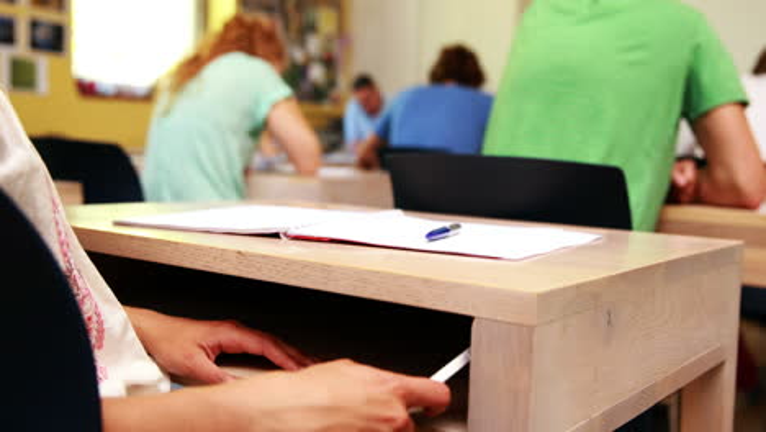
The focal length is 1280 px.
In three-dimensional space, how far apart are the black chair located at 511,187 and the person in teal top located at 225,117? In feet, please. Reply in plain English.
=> About 5.4 feet, straight-line.
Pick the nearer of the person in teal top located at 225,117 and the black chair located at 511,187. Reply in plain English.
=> That's the black chair.
